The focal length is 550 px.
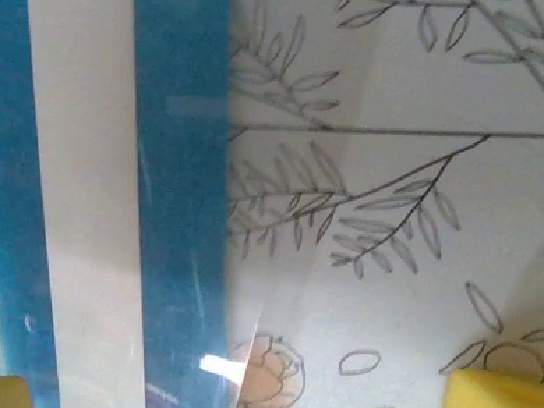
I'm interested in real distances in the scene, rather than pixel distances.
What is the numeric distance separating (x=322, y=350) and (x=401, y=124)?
44 millimetres

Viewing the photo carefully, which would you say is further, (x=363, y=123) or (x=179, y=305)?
(x=179, y=305)

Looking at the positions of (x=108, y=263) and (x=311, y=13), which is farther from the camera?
(x=108, y=263)

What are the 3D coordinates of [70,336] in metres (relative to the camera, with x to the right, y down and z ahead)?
(-0.047, 0.031, 0.124)

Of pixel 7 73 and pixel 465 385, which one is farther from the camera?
pixel 7 73

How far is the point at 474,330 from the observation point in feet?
0.304

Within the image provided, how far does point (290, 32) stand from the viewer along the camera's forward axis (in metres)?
0.091

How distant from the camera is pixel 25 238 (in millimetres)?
122

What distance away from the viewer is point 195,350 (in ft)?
0.372

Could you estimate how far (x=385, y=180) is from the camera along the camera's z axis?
9.2 centimetres

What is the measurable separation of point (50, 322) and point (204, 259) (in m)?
0.046

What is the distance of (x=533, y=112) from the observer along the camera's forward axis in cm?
8.2

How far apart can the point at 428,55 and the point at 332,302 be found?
4.6 centimetres

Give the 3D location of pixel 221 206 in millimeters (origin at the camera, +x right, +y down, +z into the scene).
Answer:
(-10, 1, 103)

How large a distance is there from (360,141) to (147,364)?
2.68 inches

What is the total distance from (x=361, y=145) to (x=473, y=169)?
0.058 feet

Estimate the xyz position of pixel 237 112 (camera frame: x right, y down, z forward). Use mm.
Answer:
(-6, -17, 98)

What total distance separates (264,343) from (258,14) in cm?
6.2

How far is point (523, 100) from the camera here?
8.2cm

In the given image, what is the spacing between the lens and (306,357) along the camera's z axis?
0.345ft

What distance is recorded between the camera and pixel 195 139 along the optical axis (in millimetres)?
101
